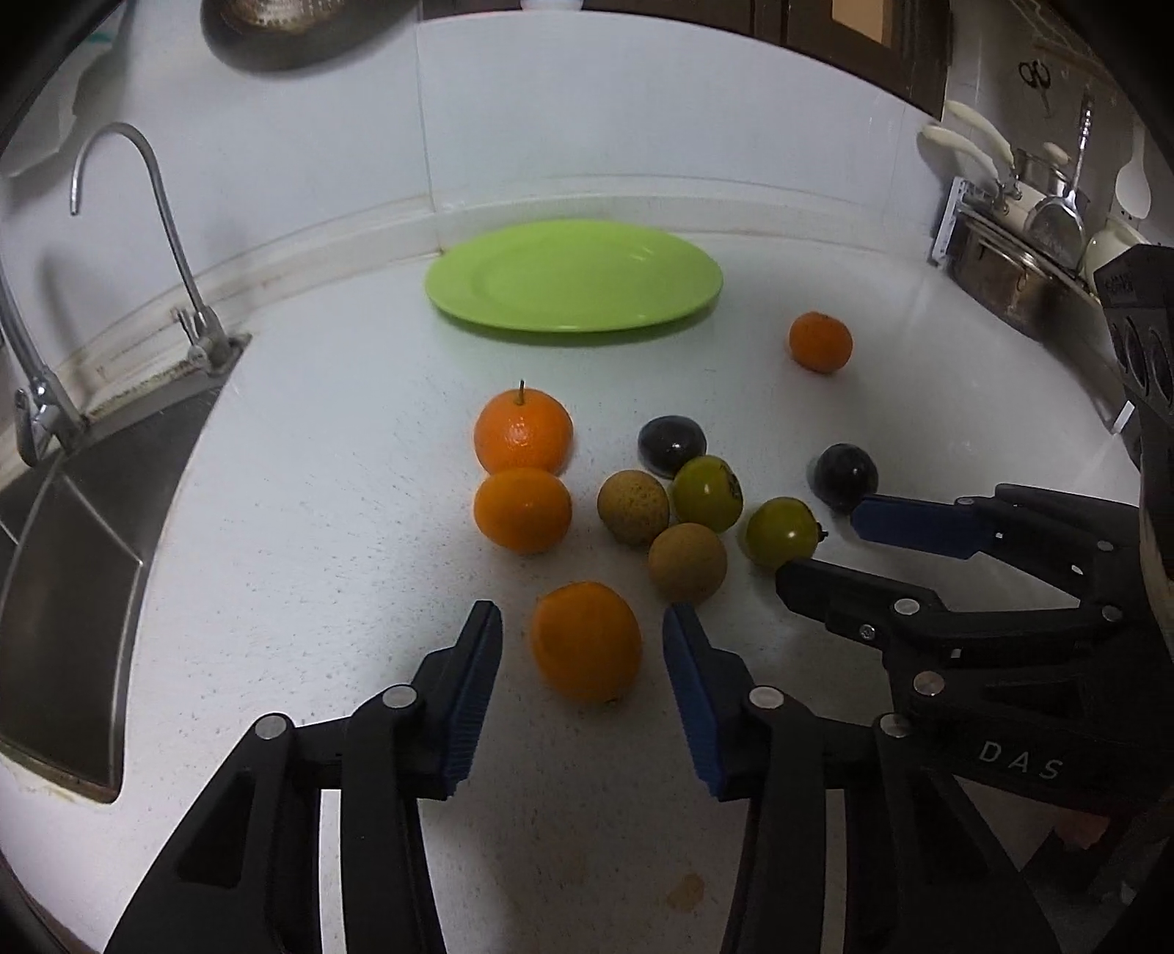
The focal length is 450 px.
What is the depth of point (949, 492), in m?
0.187
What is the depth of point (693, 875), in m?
0.094
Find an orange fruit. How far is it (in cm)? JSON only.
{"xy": [585, 634], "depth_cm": 11.9}
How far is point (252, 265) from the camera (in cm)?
31.1
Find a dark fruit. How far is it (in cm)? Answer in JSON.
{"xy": [670, 442], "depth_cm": 17.3}
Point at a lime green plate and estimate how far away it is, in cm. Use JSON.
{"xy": [569, 276], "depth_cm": 31.1}
